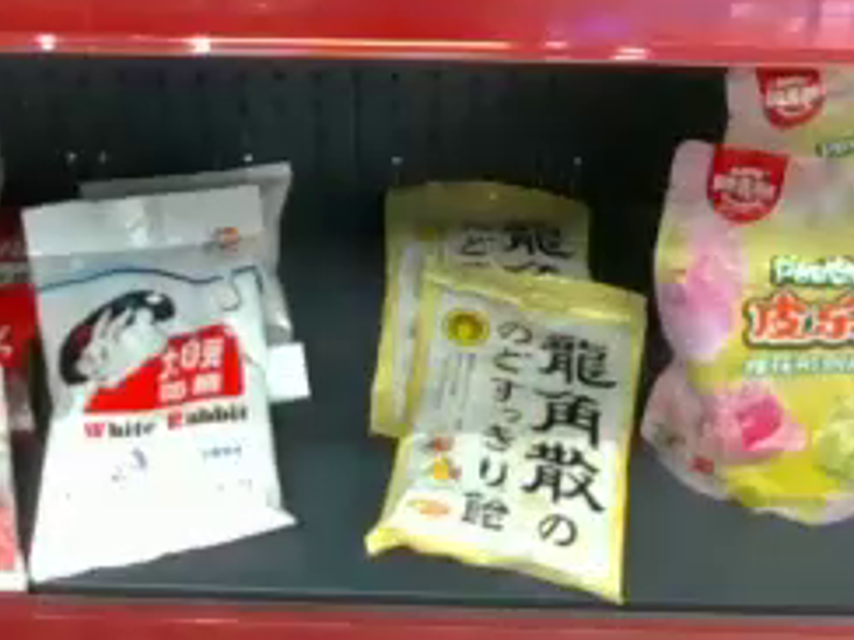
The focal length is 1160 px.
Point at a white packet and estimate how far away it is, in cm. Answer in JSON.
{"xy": [148, 414], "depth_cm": 63.6}
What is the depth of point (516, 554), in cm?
59.7
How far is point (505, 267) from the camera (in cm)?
72.1
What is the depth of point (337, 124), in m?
0.76
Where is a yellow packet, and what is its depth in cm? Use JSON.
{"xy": [509, 428], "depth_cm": 63.8}
